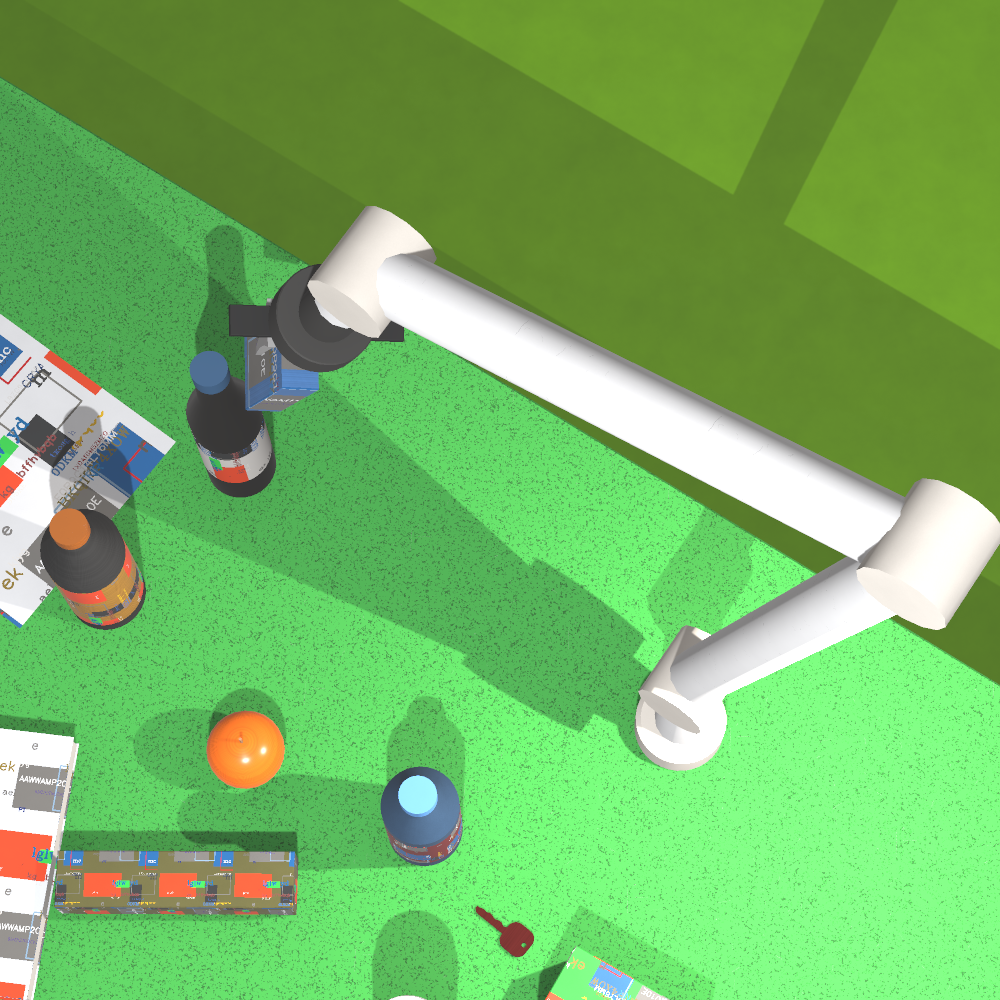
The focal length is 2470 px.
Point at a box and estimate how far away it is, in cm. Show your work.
Location: (176, 882)
Opposite edges: (56, 882), (297, 883)
Apparent span = √((297 - 56)² + (883 - 882)²) = 241 px
Physical span ≈ 19.5 cm
Depth = focal length · physical span / apparent span = 2470 · 19.5 / 241 = 199.9 cm
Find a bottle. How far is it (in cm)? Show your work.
Location: (93, 568)
Opposite edges: (57, 586), (127, 548)
Apparent span = √((127 - 57)² + (586 - 548)²) = 80 px
Physical span ≈ 6.3 cm
Depth = focal length · physical span / apparent span = 2470 · 6.3 / 80 = 194.5 cm
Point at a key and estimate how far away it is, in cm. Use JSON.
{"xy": [510, 934], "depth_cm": 201.4}
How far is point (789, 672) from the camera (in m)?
2.082
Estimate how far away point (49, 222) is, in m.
2.219
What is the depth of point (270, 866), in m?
1.999
